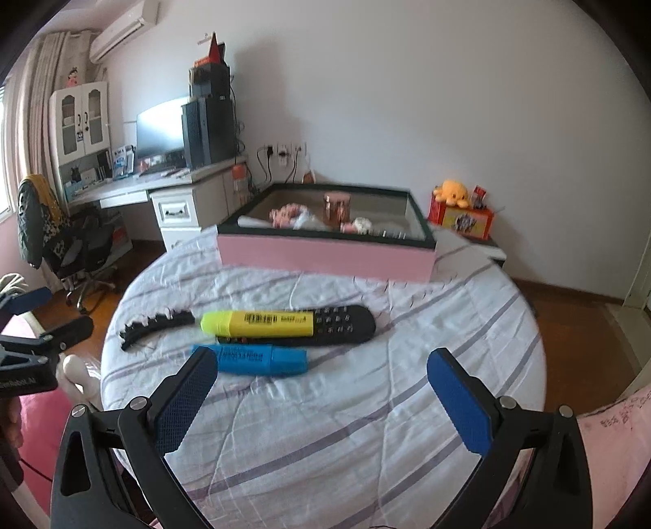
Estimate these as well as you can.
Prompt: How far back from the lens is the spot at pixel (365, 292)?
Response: Around 28 centimetres

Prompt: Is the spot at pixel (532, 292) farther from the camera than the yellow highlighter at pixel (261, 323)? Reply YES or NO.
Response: YES

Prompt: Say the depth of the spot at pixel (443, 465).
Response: Around 12 centimetres

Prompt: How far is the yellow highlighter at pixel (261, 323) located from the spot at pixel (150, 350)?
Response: Around 12 centimetres

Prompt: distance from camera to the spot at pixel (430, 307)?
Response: Around 25 centimetres

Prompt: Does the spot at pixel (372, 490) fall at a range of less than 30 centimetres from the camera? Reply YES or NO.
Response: YES

